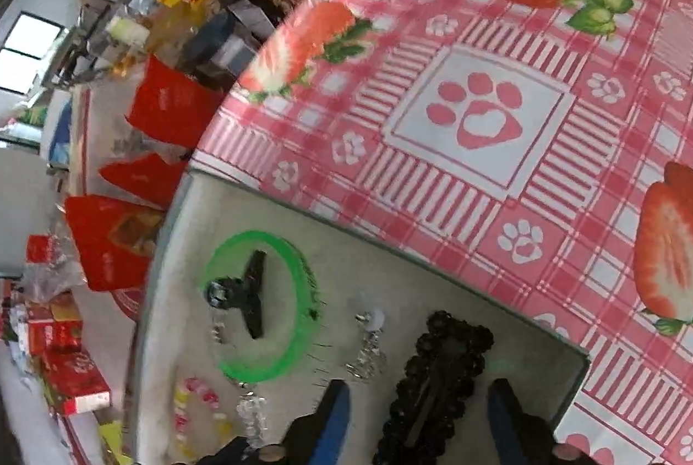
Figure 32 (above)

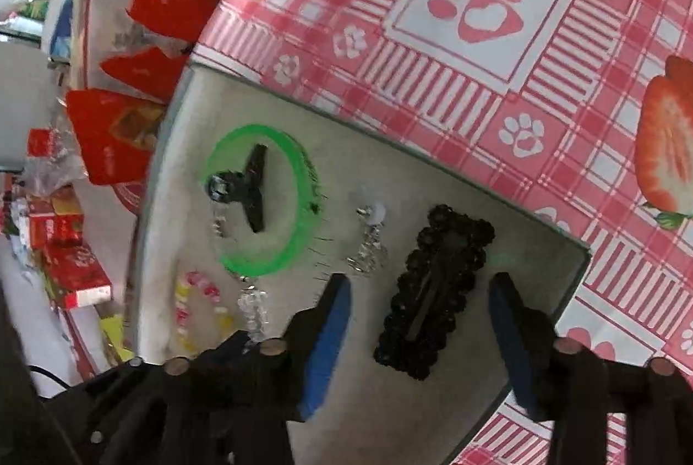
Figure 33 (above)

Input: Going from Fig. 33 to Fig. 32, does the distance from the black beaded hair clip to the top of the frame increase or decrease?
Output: increase
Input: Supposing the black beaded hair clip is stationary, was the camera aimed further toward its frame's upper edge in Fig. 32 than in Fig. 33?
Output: yes
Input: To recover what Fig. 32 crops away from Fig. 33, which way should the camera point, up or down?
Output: down
